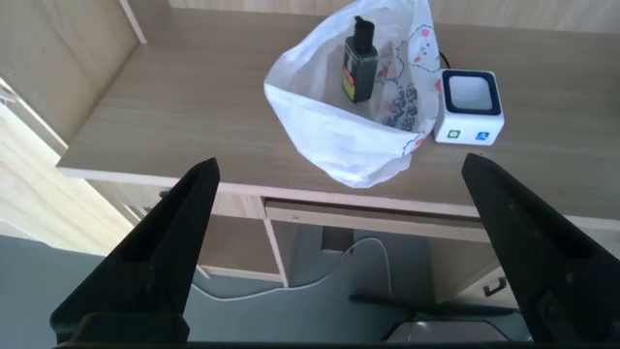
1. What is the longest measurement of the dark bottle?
13.6 cm.
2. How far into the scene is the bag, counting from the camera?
43.0 cm.
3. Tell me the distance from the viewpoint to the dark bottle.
50.5 cm.
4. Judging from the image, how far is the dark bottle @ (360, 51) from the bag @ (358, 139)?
16.6 cm.
